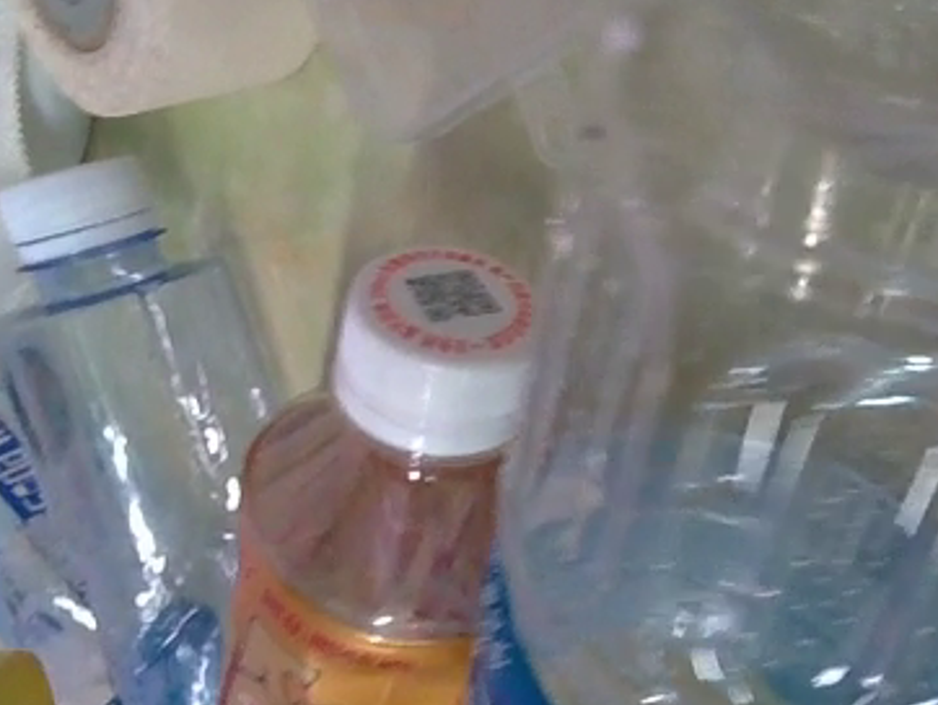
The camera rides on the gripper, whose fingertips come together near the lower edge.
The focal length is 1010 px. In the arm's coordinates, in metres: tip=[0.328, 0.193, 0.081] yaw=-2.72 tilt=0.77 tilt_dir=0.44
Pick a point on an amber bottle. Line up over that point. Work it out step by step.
Amber bottle: pixel (364, 633)
Where the gripper would land: (893, 408)
Offset right in the picture ≈ -0.051 m
Offset up in the picture ≈ -0.033 m
Picture right, in the arm's axes = (cos(yaw), sin(yaw)) = (cos(-2.72), sin(-2.72)) = (-0.912, -0.409)
Picture up, in the arm's axes = (-sin(yaw), cos(yaw)) = (0.409, -0.912)
Move = offset right × picture right + offset up × picture up = -0.051 × (-0.912, -0.409) + (-0.033) × (0.409, -0.912) = (0.033, 0.051) m
Goal = tip + move = (0.328, 0.193) + (0.033, 0.051) = (0.361, 0.244) m
Distance to move = √(0.033² + 0.051²) = 0.061 m
Lined up before the move (within 0.02 m)? 0.061 ≥ 0.02, so no
